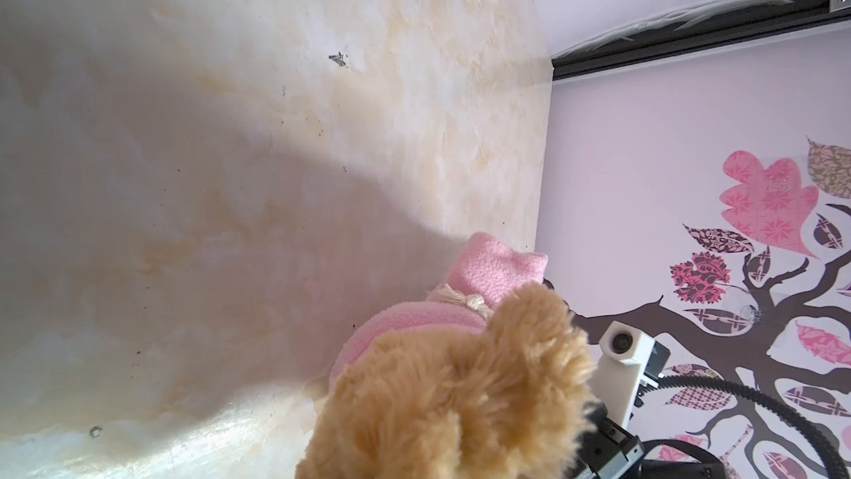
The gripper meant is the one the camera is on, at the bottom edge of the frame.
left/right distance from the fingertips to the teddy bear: right 0.002 m
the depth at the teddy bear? 0.074 m
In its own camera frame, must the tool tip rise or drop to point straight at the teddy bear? up
